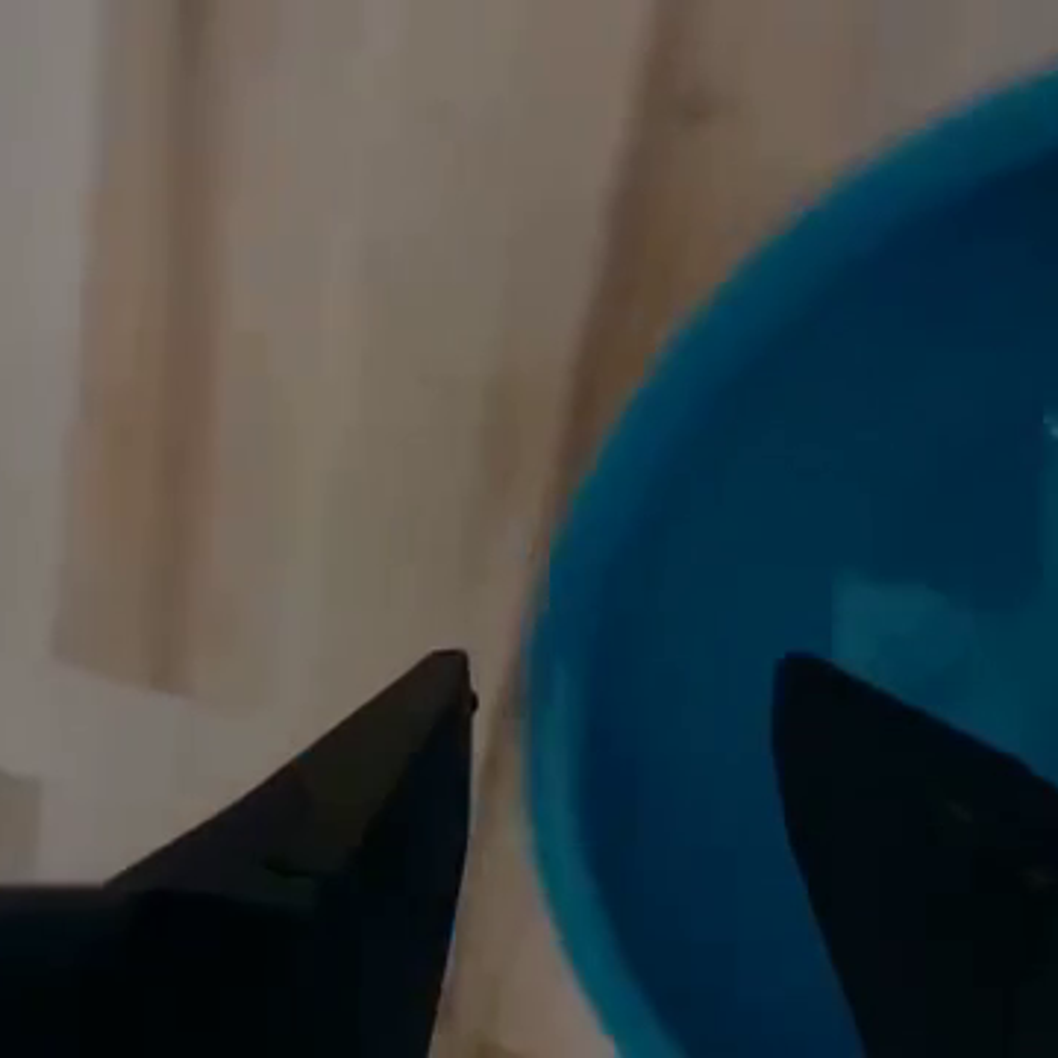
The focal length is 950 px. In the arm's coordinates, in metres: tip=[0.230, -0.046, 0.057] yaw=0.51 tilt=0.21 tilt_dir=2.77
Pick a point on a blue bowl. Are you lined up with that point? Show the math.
Blue bowl: at (1041, 456)
Going straight down, the gripper lands at: (663, 572)
Offset right in the image: about 0.061 m
Offset up in the image: about 0.023 m
Image right, in the arm's axes = (cos(yaw), sin(yaw)) = (cos(0.51), sin(0.51)) = (0.873, 0.488)
Image up, in the arm's axes = (-sin(yaw), cos(yaw)) = (-0.488, 0.873)
Move = offset right * image right + offset up * image up = 0.061 * (0.873, 0.488) + 0.023 * (-0.488, 0.873) = (0.042, 0.050) m
Goal = tip + move = (0.230, -0.046) + (0.042, 0.050) = (0.272, 0.004) m
Distance to move = sqrt(0.042^2 + 0.050^2) = 0.065 m
Lined up (within 0.02 m)? 0.065 >= 0.02, so no
